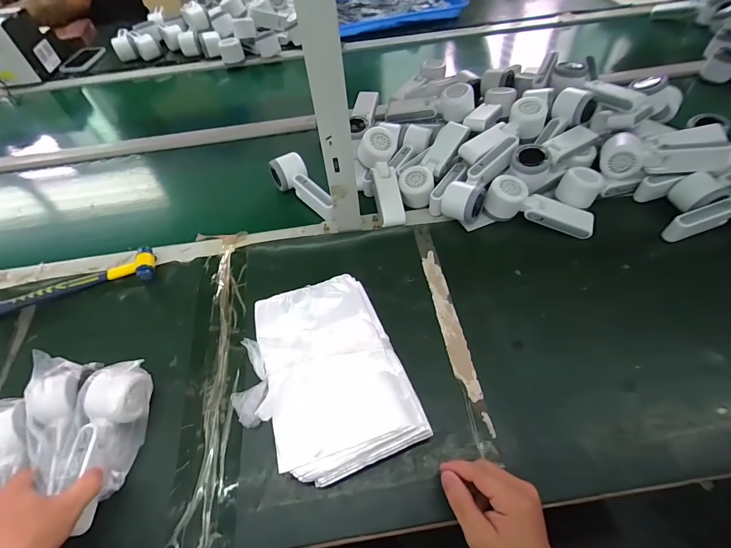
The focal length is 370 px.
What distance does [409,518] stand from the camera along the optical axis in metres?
0.385

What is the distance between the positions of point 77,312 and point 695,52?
1510 millimetres

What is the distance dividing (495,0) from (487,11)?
0.041 m

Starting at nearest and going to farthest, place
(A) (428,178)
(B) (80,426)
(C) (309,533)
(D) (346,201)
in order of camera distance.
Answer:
(C) (309,533), (B) (80,426), (D) (346,201), (A) (428,178)

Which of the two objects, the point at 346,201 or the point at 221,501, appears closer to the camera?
the point at 221,501

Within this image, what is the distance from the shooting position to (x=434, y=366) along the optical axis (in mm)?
464

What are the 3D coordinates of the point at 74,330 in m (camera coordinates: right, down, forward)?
(-0.421, 0.082, 0.531)

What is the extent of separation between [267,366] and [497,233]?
16.41 inches

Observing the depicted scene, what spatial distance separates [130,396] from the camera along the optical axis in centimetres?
43.0

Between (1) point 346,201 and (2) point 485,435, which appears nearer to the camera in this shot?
(2) point 485,435

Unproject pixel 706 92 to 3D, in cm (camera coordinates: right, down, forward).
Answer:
(77.6, -41.4, 83.7)

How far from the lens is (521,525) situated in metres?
0.319

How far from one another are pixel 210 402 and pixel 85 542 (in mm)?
173

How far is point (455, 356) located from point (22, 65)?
1293 mm

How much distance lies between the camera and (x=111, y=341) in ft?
1.708

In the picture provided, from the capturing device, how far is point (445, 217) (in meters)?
0.614

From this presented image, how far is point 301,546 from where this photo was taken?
0.368m

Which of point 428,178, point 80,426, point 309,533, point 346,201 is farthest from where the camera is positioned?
point 428,178

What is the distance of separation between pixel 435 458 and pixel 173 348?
0.373 metres

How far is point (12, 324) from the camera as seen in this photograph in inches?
21.71

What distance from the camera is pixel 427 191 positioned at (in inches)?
23.68

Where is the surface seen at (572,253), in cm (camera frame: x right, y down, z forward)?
(32.3, -3.3, 57.5)

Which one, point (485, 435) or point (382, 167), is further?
point (382, 167)
